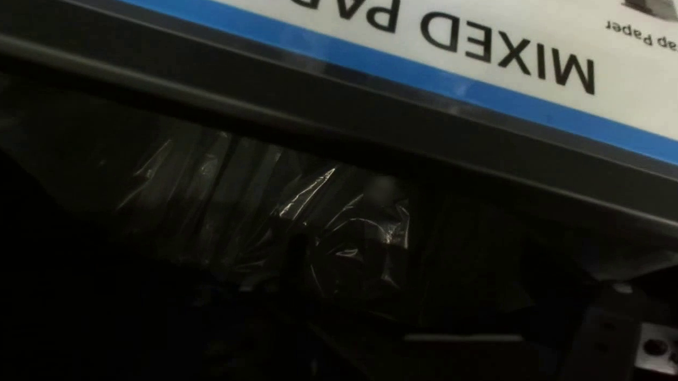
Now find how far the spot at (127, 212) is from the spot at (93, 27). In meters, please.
The distance is about 0.299 meters.

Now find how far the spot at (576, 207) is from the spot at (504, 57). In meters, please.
The distance is about 0.060 meters.

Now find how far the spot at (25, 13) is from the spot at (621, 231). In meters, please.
The distance is about 0.204 meters.

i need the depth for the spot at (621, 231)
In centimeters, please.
Approximately 14.0 centimeters.

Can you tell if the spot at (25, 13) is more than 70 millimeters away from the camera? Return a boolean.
true

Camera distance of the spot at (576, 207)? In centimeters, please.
Looks like 13.4 centimeters.

